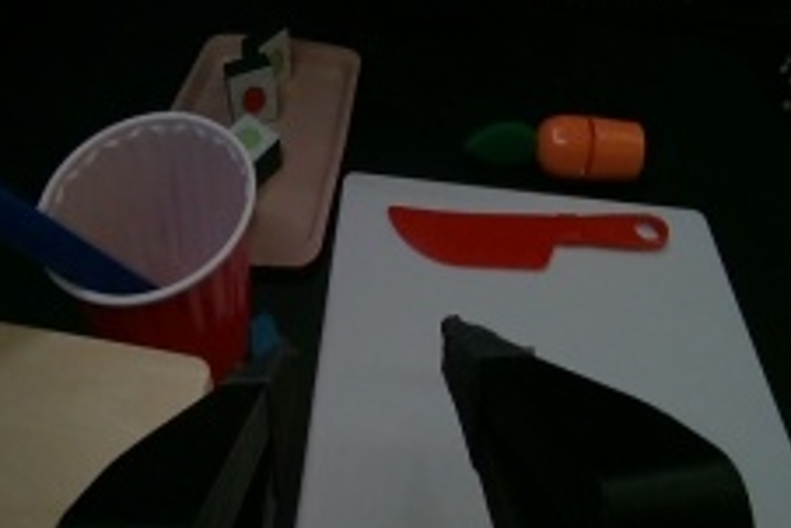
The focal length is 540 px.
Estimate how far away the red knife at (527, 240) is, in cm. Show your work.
True size ≈ 17.4 cm
Opposite edges: (399, 237), (662, 245)
Apparent size = √((662 − 399)² + (245 − 237)²) = 263 px
Distance = focal length × true size ÷ apparent size = 540 × 17.4 ÷ 263 = 35.7 cm
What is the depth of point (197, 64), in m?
0.46
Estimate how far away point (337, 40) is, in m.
0.50
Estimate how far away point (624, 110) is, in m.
0.45
